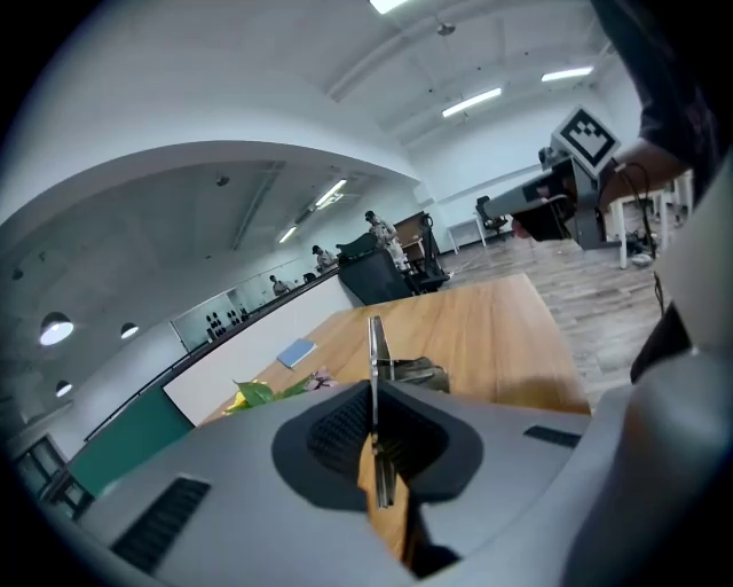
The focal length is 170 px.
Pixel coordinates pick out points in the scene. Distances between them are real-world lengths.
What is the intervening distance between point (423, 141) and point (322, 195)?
300.8cm

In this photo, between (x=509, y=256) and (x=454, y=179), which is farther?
(x=454, y=179)

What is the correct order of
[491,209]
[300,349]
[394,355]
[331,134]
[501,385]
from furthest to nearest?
[331,134] > [300,349] > [394,355] > [501,385] > [491,209]

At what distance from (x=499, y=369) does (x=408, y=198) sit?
5.136m

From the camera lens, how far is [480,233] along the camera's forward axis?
356.8 cm

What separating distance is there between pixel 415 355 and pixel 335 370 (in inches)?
9.62

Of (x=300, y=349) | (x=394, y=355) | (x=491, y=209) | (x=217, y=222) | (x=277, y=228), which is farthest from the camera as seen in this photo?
(x=277, y=228)

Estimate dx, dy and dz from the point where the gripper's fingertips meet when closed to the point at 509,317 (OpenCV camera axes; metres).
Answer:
(0.342, 0.004, 0.245)

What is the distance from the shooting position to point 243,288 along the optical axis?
4.576 meters

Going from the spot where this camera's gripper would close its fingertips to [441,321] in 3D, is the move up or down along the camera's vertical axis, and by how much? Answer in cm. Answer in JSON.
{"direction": "down", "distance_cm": 3.0}

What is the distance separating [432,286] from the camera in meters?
1.326

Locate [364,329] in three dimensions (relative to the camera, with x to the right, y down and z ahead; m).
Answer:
(-0.010, 0.144, 0.678)

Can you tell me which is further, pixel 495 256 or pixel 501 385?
pixel 495 256

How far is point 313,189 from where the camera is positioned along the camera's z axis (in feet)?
14.203

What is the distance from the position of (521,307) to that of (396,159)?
12.214 feet

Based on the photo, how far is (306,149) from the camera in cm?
124.9

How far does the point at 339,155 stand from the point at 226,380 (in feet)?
7.063

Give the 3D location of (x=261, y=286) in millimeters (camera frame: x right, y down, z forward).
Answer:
(-3310, -239, 4923)

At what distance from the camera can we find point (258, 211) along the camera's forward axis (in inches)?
153.24

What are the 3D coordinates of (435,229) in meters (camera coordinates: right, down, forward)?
(1.857, -1.732, 4.342)

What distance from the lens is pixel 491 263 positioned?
2.578m

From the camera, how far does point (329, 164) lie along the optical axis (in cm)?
166.6

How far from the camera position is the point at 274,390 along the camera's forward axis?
50.7 cm

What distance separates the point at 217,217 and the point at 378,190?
436.9 cm

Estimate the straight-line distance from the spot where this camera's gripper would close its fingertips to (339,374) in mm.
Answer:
405

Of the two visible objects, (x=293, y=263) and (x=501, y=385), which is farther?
(x=293, y=263)

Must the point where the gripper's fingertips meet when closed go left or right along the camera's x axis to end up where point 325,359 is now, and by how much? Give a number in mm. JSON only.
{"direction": "left", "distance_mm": 154}
